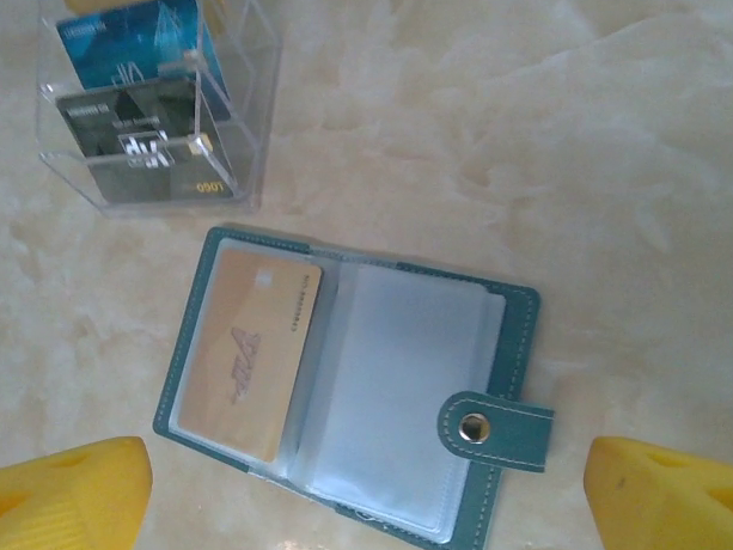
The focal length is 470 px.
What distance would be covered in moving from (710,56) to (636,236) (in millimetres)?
72

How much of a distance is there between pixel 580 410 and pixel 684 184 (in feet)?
0.293

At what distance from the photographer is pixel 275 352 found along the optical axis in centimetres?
20.2

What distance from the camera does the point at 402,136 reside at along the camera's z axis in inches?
8.38

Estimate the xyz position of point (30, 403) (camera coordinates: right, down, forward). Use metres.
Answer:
(-0.193, 0.074, 0.265)

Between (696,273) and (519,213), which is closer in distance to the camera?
(696,273)

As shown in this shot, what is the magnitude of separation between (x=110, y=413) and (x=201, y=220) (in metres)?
0.111

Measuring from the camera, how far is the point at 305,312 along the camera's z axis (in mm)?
201

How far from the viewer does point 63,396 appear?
257mm

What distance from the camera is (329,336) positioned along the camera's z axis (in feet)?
0.636

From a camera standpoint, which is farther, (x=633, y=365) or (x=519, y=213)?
(x=519, y=213)

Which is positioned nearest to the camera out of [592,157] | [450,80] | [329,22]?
[592,157]

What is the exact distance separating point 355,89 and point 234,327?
0.126 m

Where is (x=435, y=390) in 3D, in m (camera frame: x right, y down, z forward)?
(0.026, 0.043, 0.175)

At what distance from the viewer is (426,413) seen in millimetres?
174

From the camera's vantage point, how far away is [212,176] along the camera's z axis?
8.81 inches

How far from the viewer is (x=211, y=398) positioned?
8.29 inches

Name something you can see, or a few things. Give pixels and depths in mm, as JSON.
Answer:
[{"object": "tan credit card", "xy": [240, 358], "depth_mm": 209}, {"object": "slate-blue card holder", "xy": [509, 350], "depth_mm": 172}]
